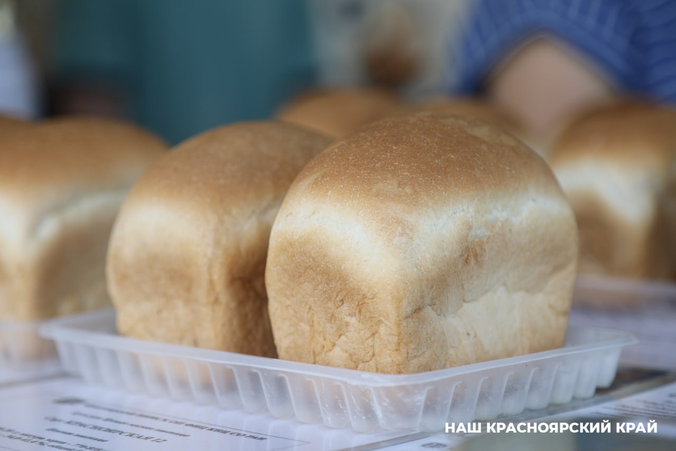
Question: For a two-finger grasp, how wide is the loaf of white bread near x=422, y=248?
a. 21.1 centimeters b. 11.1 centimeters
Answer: b.

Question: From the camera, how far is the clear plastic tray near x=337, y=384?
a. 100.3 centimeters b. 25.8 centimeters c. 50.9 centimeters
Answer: c.

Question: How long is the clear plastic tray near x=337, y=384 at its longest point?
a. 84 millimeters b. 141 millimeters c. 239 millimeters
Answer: c.

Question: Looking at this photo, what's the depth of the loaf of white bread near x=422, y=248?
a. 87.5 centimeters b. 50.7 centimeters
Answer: b.

